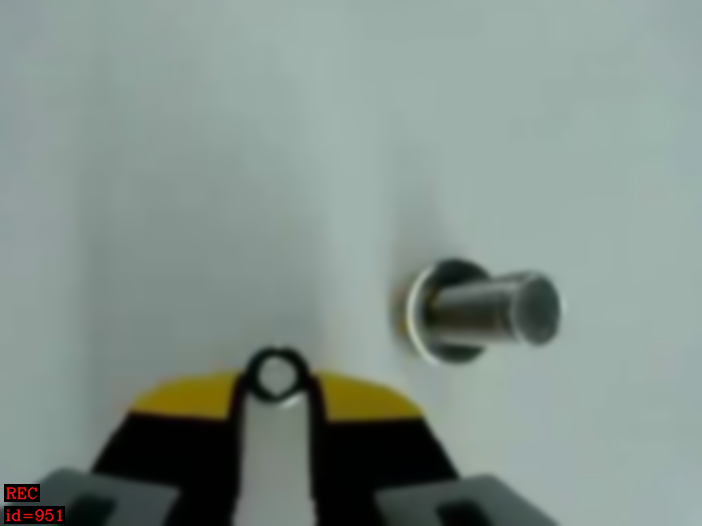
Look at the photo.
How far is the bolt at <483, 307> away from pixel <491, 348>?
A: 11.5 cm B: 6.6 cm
B
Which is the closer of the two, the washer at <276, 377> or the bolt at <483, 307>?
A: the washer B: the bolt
B
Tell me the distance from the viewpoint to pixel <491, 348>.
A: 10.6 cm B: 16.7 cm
B
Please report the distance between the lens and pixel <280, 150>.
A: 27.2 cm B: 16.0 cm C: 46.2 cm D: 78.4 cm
B
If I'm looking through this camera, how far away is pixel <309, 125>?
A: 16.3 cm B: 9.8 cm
A
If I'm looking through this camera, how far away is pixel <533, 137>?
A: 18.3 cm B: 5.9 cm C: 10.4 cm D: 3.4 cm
A
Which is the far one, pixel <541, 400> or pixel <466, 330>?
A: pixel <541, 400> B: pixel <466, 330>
A
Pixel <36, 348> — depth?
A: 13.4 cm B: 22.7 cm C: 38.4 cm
A
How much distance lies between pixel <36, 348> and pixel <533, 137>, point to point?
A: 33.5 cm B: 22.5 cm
B
